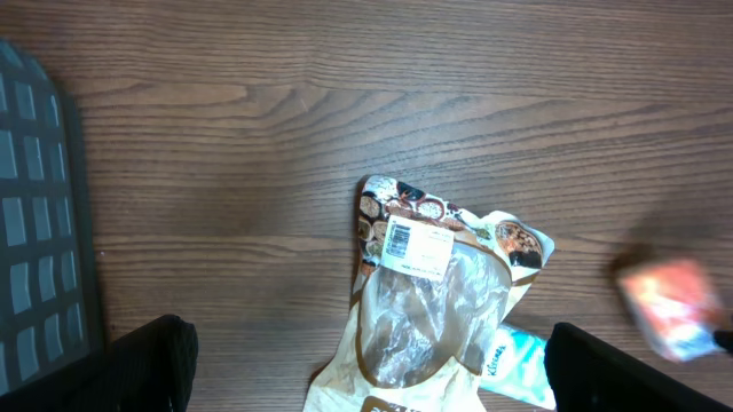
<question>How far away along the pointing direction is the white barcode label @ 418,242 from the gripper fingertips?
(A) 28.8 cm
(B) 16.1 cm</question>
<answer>B</answer>
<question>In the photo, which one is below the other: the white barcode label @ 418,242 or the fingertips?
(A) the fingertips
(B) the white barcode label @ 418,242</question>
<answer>A</answer>
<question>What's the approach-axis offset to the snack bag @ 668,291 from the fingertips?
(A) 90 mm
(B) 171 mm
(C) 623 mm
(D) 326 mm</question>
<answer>B</answer>
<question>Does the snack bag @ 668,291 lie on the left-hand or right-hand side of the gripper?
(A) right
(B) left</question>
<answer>A</answer>
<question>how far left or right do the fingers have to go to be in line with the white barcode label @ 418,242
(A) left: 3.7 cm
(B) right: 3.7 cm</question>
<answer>B</answer>
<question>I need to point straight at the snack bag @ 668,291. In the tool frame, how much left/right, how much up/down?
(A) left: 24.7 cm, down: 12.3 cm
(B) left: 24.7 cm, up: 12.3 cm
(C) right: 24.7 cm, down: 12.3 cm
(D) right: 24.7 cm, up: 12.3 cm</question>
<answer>C</answer>
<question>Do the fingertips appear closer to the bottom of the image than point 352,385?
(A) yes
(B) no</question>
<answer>B</answer>
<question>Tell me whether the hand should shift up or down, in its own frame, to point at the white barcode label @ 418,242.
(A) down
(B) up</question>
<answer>A</answer>
